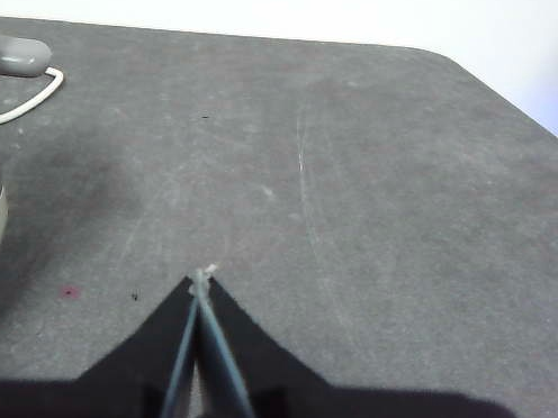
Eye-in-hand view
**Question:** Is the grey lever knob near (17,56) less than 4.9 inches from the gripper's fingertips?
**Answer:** No.

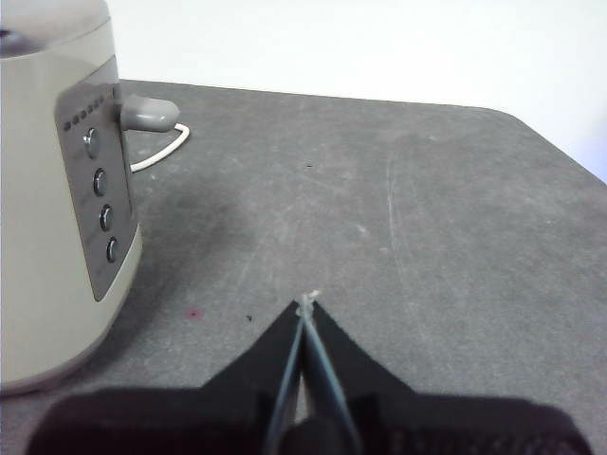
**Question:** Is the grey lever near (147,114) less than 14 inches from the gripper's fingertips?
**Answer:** Yes.

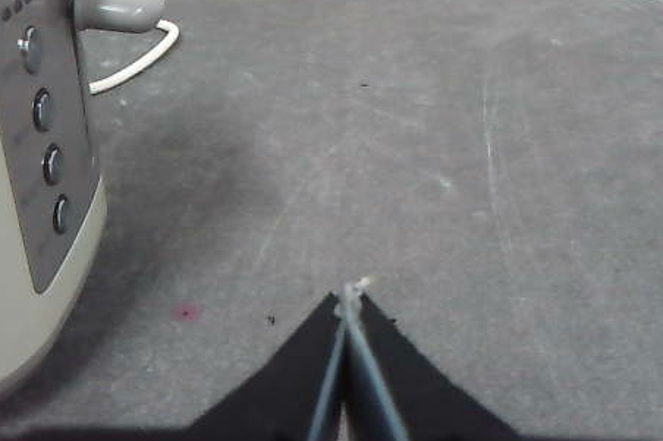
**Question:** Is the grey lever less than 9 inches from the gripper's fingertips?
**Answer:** Yes.

